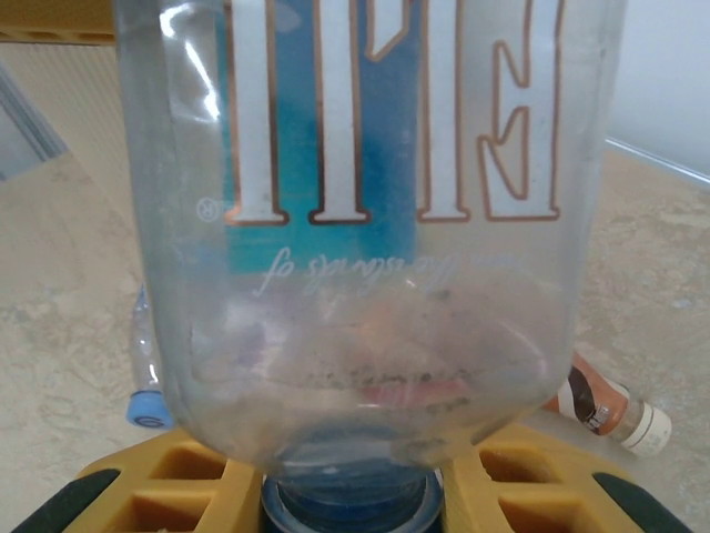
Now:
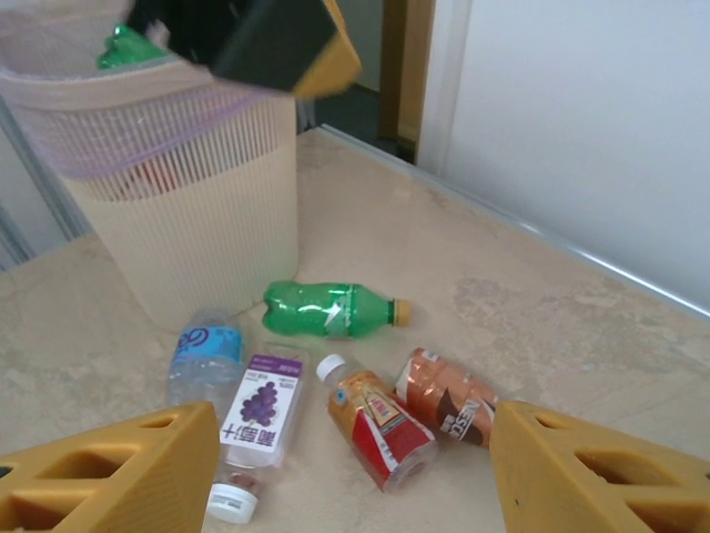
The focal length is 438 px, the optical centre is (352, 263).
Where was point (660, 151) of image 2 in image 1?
out of view
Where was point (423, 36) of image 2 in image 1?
out of view
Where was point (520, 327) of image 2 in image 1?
[586, 253]
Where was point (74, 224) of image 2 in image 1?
[48, 144]
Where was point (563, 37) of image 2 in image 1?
out of view
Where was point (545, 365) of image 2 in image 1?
[620, 301]
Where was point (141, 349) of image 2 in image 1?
[111, 283]
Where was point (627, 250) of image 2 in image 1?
out of view
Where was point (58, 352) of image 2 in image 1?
[16, 287]
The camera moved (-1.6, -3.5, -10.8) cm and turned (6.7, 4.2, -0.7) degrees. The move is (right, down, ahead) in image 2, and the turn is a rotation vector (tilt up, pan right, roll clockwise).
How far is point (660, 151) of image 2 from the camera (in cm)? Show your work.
In image 1: out of view, so can't triangulate
Depth by eye ≈ 54.9 cm
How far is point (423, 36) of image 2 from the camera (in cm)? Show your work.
In image 1: out of view, so can't triangulate
Depth by eye ≈ 70.9 cm
